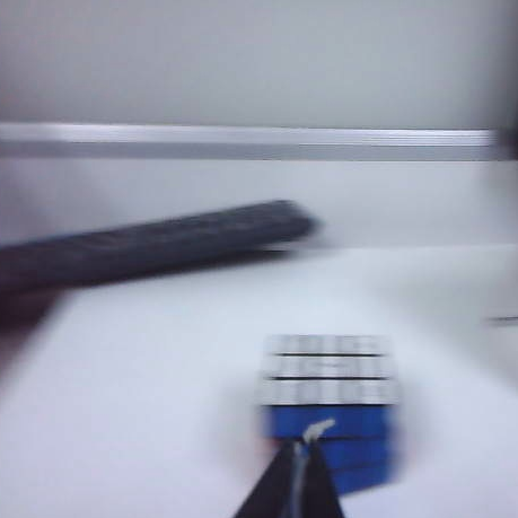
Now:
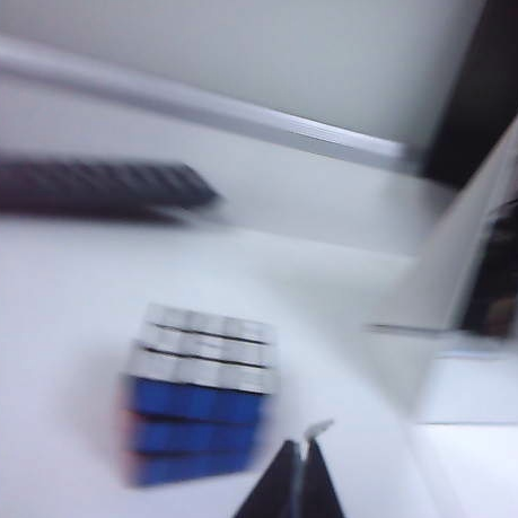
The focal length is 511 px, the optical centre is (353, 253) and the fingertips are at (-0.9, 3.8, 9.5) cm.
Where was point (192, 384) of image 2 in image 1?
[316, 404]
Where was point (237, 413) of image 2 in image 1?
[364, 427]
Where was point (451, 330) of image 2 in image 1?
out of view
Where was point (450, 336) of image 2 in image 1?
out of view
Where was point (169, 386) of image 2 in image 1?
[297, 409]
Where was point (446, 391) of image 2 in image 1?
out of view
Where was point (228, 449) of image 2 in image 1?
[364, 463]
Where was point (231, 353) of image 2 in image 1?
[348, 370]
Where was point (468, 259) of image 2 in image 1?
out of view
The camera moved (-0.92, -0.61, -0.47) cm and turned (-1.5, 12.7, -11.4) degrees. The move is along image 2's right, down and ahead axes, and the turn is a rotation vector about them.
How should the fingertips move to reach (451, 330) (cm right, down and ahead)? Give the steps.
In image 1: out of view, so can't triangulate
Depth by eye ≈ 32.0 cm
Right of the camera = (x − centre x) × depth / focal length = (451 − 353) × 32.0 / 511 = 6.1 cm
Down from the camera = (y − centre y) × depth / focal length = (330 − 253) × 32.0 / 511 = 4.8 cm
Offset = (right, down, depth) − fingertips = (6.1, 4.8, 32.0) − (-0.9, 3.8, 9.5) = (7.0, 1.0, 22.5) cm
Between the fingers? no
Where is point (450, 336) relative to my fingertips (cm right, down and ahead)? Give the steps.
In image 1: out of view, so can't triangulate
Depth by eye ≈ 32.1 cm
Right of the camera = (x − centre x) × depth / focal length = (450 − 353) × 32.1 / 511 = 6.1 cm
Down from the camera = (y − centre y) × depth / focal length = (336 − 253) × 32.1 / 511 = 5.2 cm
Offset = (right, down, depth) − fingertips = (6.1, 5.2, 32.1) − (-0.9, 3.8, 9.5) = (7.0, 1.4, 22.6) cm
Between the fingers? no
